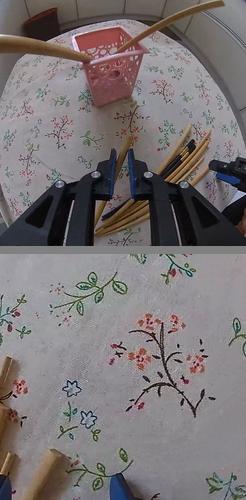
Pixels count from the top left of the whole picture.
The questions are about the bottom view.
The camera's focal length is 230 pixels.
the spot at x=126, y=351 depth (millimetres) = 123
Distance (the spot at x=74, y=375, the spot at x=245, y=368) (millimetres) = 95
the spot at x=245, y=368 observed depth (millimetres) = 116
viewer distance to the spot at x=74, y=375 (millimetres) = 125
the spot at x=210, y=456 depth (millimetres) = 114
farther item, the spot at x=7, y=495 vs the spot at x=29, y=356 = spot at x=29, y=356
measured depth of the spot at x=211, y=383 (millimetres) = 117
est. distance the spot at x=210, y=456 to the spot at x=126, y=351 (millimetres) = 71
